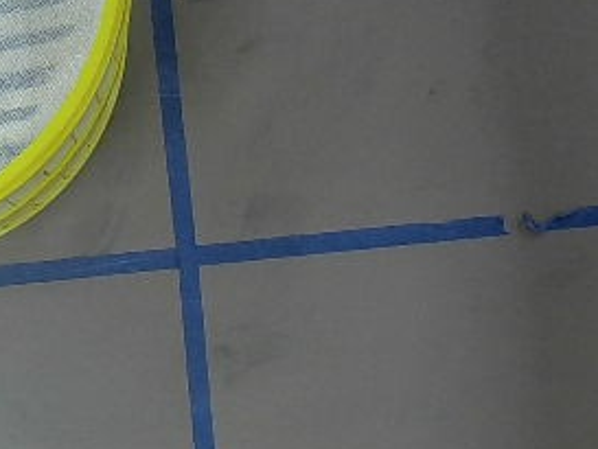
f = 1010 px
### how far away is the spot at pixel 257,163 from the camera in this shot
Along the camera's viewing axis, the spot at pixel 257,163 is 0.488 m out.

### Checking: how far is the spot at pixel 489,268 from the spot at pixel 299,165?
Between the spot at pixel 489,268 and the spot at pixel 299,165, the distance is 0.105 m.

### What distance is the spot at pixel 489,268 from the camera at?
The estimated depth of the spot at pixel 489,268 from the camera is 0.502 m.

